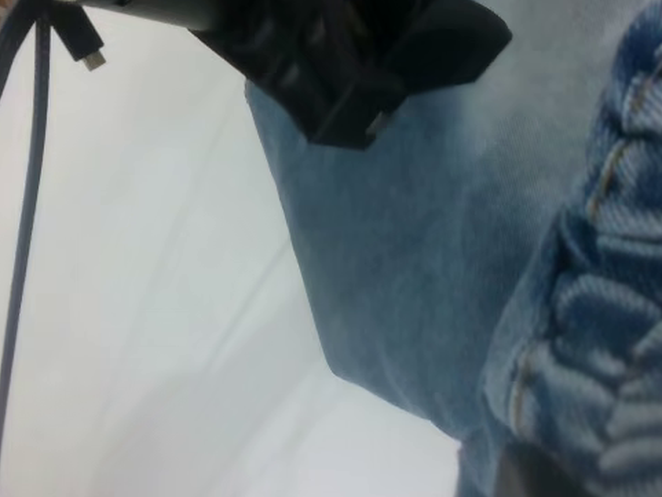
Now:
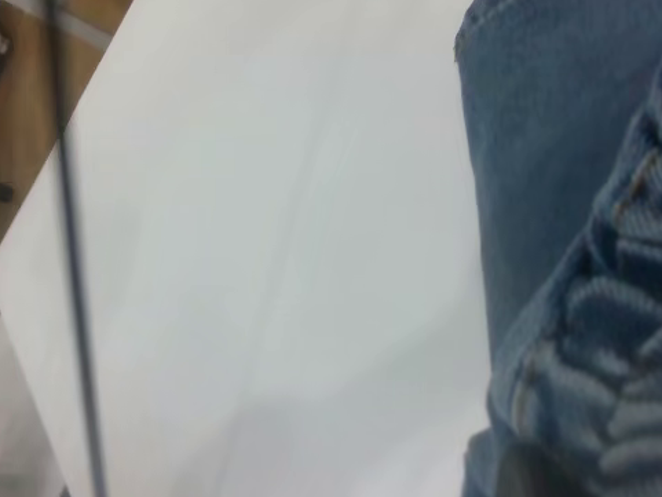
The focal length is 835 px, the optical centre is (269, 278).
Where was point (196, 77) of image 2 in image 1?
[59, 109]
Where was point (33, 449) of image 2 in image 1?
out of view
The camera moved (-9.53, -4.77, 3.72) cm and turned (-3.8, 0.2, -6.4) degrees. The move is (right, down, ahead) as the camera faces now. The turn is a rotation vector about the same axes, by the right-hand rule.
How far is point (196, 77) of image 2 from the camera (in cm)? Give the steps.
Match in image 1: (59, 109)
Lens distortion: small
With the camera's turn undone = (59, 109) rotated by (3.8, -0.2, 6.4) degrees = (76, 27)
Shift in x = 76 − 196 = -120 px
Pixels from centre = 76 − 269 = -193 px
Depth = (focal length × move right − pixels from centre × move ahead) / shift = (835 × (-9.53) − (-193) × 3.72) / (-120) = (-7957.55 − (-717.96)) / (-120) = -7239.59 / (-120) = 60.3 cm
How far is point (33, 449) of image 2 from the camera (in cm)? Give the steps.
Match in image 1: out of view, so can't triangulate
Depth ≈ 139.2 cm
